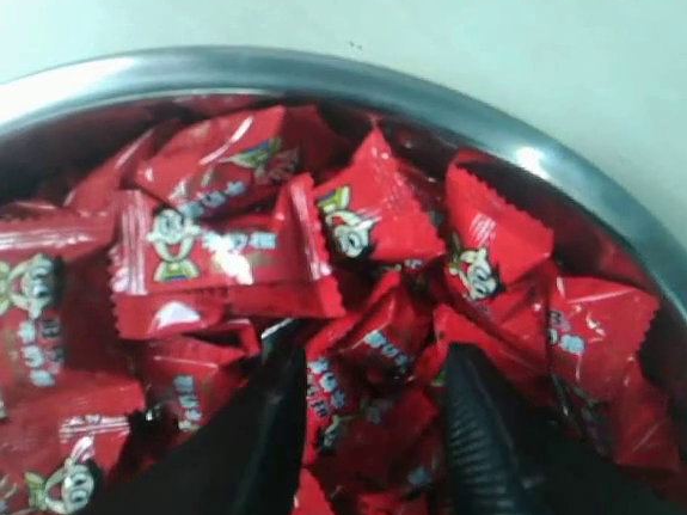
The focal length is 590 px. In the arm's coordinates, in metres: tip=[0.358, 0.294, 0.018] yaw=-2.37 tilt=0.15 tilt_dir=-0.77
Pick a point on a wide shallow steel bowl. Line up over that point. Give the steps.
Wide shallow steel bowl: at (65, 115)
Going straight down, the gripper lands at: (378, 355)
Error right in the picture ≈ -0.058 m
Error up in the picture ≈ 0.052 m
Picture right, in the arm's axes = (cos(yaw), sin(yaw)) = (cos(-2.37), sin(-2.37)) = (-0.717, -0.697)
Picture up, in the arm's axes = (-sin(yaw), cos(yaw)) = (0.697, -0.717)
Move = error right * picture right + error up * picture up = -0.058 * (-0.717, -0.697) + 0.052 * (0.697, -0.717) = (0.078, 0.003) m
Target = tip + move = (0.358, 0.294) + (0.078, 0.003) = (0.436, 0.297) m
Distance to move = sqrt(0.078^2 + 0.003^2) = 0.078 m
Lined up before moving (within 0.02 m)? 0.078 >= 0.02, so no
